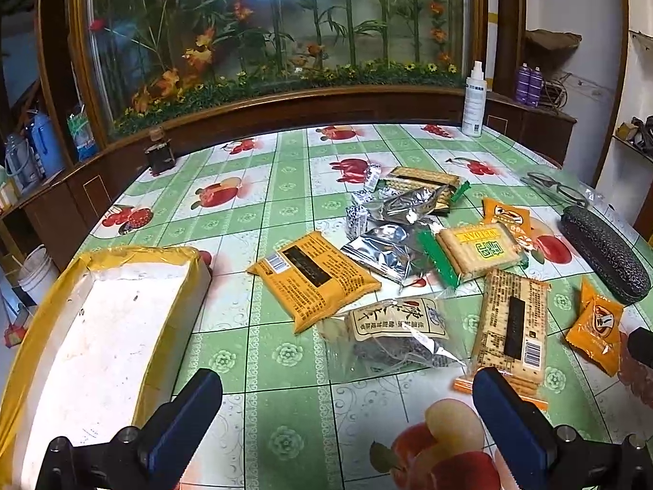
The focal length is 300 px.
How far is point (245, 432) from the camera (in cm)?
17.0
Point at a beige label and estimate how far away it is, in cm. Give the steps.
Location: (397, 317)
Opposite edges: (350, 320), (442, 317)
Apparent size = √((442 - 350)² + (320 - 317)²) = 92 px
Actual size ≈ 6.1 cm
Depth = focal length · actual size / apparent size = 300 · 6.1 / 92 = 19.9 cm
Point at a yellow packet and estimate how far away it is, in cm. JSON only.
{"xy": [308, 275], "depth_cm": 24.0}
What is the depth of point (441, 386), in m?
0.188
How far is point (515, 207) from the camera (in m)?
0.333
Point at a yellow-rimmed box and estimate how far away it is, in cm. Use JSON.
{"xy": [97, 360], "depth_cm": 20.0}
